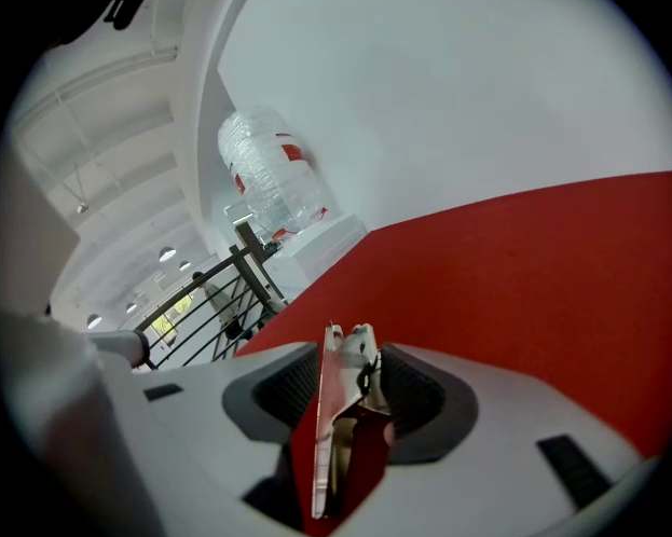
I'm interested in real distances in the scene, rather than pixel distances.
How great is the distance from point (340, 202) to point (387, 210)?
18.1cm

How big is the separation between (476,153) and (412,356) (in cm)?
42.3

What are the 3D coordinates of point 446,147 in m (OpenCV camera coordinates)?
(0.247, -0.273, 0.268)

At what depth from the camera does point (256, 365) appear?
7.1 cm

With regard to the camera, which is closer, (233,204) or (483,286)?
(483,286)

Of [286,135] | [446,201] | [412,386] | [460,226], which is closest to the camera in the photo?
[412,386]

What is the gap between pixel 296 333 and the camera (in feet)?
0.769

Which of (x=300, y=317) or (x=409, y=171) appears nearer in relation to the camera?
(x=300, y=317)

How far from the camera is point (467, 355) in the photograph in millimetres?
90

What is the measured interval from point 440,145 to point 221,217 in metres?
4.746

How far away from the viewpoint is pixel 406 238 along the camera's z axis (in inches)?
13.12

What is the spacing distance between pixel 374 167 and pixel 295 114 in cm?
36.6

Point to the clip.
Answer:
(341, 421)

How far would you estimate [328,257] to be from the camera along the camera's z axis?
1.430ft

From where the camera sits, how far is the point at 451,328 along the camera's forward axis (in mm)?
117

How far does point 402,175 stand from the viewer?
0.373m

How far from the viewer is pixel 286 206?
1.484 ft

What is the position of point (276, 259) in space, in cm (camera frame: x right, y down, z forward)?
(-17.0, -2.6, 45.1)
